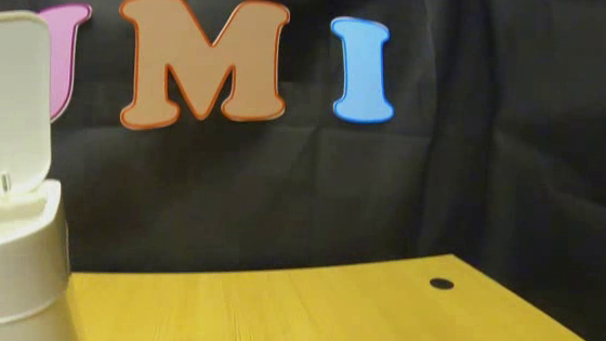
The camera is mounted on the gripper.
Question: Who's farther from the camera here, the wooden desk at pixel (303,330) or the surface at (34,22)?
Options: the surface at (34,22) | the wooden desk at pixel (303,330)
Answer: the wooden desk at pixel (303,330)

Question: Estimate the distance between the camera and the surface at (314,234).
Options: 1144 mm | 762 mm
Answer: 762 mm

Question: I'd like the distance from the camera to the surface at (275,195).
Options: 480 mm | 721 mm
Answer: 721 mm

Question: If I drew a straight line from the wooden desk at pixel (303,330) to the surface at (275,195), how long would it be?
Options: 176 mm | 90 mm | 46 mm | 345 mm
Answer: 345 mm

Question: Let me check the distance from the surface at (307,223) to the surface at (318,323).
Options: 308 mm | 1245 mm | 619 mm | 153 mm
Answer: 308 mm

